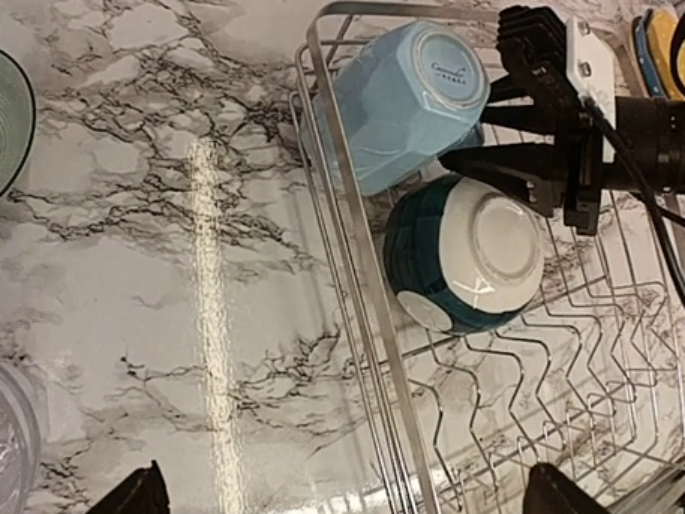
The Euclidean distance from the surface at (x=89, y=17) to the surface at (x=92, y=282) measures 19.2 centimeters.
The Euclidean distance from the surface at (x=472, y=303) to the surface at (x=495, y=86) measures 13.4 centimeters.
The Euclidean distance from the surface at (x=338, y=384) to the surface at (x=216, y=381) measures 8.4 centimeters.
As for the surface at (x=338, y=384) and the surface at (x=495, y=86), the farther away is the surface at (x=338, y=384).
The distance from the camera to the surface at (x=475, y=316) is 30.9 centimeters.
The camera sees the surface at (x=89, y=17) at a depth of 30.7 centimeters.
